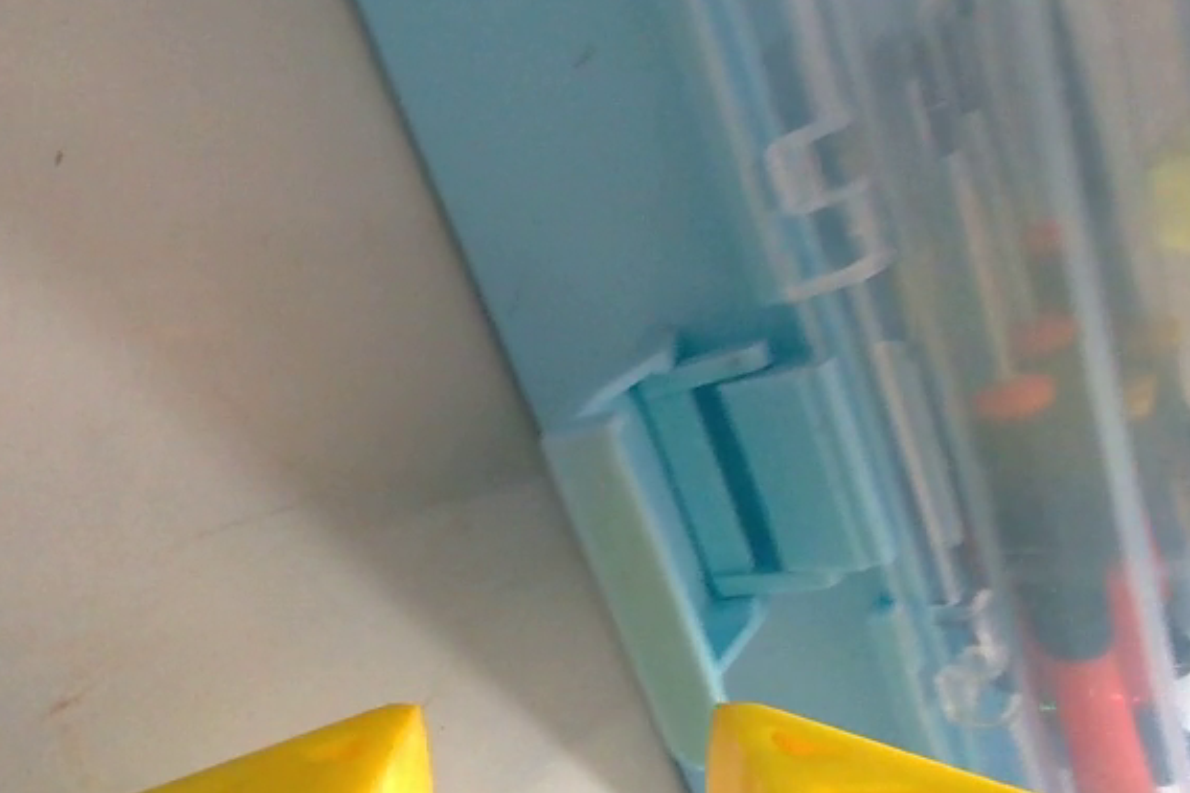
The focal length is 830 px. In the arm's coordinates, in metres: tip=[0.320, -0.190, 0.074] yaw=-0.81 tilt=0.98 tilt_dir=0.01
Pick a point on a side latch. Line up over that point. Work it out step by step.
Side latch: at (735, 490)
Going straight down, the gripper lands at: (328, 710)
Error right in the picture ≈ 0.040 m
Error up in the picture ≈ 0.034 m
Picture right, in the arm's axes = (cos(yaw), sin(yaw)) = (cos(-0.81), sin(-0.81)) = (0.689, -0.724)
Picture up, in the arm's axes = (-sin(yaw), cos(yaw)) = (0.724, 0.689)
Move = error right × picture right + error up × picture up = 0.040 × (0.689, -0.724) + 0.034 × (0.724, 0.689) = (0.052, -0.006) m
New position = tip + move = (0.320, -0.190) + (0.052, -0.006) = (0.372, -0.196) m
Distance to move = √(0.052² + (-0.006)²) = 0.052 m
Lined up already (within 0.02 m)? 0.052 ≥ 0.02, so no
